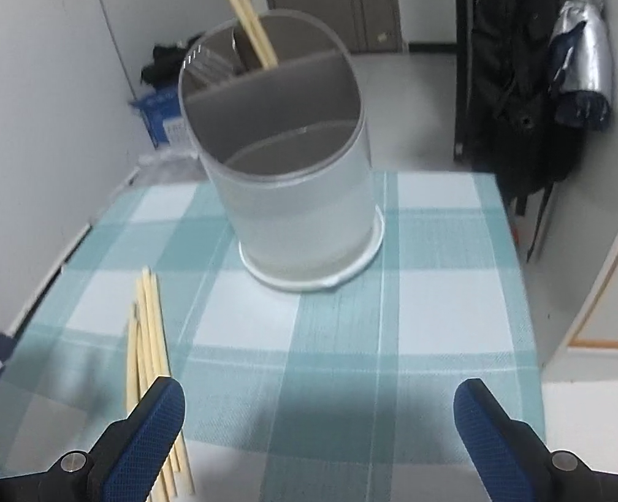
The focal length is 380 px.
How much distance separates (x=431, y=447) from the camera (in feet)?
0.59

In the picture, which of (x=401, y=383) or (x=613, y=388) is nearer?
(x=401, y=383)

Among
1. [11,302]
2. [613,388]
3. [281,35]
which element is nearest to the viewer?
[281,35]

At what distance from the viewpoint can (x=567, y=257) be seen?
50.5 cm

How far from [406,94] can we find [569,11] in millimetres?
1410

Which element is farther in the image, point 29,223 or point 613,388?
point 29,223

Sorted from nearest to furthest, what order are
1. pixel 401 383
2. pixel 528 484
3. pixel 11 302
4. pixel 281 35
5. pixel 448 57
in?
pixel 528 484 → pixel 401 383 → pixel 281 35 → pixel 11 302 → pixel 448 57

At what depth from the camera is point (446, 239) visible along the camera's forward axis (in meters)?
0.29

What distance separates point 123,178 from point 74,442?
122.4 centimetres

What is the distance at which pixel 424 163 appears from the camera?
1159 millimetres

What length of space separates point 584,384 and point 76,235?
1.41 metres

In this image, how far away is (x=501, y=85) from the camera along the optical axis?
0.43 meters

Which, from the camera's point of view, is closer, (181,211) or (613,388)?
(181,211)

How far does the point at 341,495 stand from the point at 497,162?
485 mm

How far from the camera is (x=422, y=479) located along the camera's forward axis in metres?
0.17

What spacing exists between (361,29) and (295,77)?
241.5 cm

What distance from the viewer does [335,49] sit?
0.23 meters

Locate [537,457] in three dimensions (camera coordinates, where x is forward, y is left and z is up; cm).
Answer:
(6.5, -5.2, -4.6)

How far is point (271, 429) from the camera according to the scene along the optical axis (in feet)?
0.68

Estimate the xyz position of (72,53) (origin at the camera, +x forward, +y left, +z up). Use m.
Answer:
(0.931, 0.771, 0.659)

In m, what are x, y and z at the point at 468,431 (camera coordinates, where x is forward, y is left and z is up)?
(0.092, -0.045, -0.051)

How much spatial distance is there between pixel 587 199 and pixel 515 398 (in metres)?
0.40

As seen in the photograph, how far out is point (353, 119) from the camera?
8.42 inches
